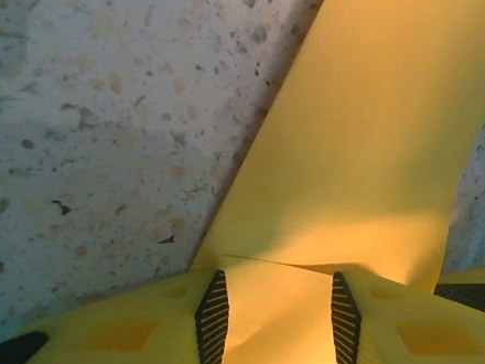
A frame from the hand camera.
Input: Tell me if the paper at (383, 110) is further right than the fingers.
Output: yes
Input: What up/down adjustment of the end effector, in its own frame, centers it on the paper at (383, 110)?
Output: 2.6cm up
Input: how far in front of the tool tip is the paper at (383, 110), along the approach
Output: 3.7cm
